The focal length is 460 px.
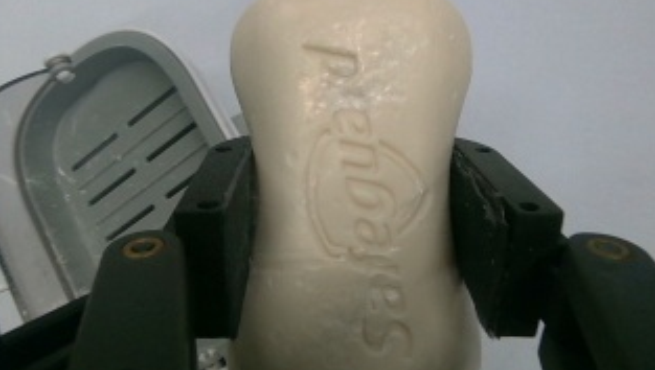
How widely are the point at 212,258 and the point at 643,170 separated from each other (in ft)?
0.655

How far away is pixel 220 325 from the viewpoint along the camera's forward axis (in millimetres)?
79

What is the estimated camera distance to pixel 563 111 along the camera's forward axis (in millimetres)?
204

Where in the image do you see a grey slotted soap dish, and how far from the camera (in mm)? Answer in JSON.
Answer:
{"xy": [101, 170], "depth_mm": 176}

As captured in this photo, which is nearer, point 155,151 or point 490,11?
point 155,151

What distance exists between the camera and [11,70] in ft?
0.708

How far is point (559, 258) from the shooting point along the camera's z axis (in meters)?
0.076

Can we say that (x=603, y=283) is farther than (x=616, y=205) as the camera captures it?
No

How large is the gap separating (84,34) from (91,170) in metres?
0.083

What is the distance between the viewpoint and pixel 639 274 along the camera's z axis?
68 mm

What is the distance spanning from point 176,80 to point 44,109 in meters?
0.061

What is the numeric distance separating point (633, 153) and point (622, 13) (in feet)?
0.219

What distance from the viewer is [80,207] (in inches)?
7.01

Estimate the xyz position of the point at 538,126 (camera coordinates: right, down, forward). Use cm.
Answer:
(9.4, -2.6, 20.3)

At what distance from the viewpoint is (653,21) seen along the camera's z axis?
0.209m

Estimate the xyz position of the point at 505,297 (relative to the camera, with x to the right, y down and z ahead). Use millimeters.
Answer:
(31, 19, 78)

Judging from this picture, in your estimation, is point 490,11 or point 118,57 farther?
point 490,11

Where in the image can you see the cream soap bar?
(352, 193)

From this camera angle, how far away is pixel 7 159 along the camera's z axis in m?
0.167
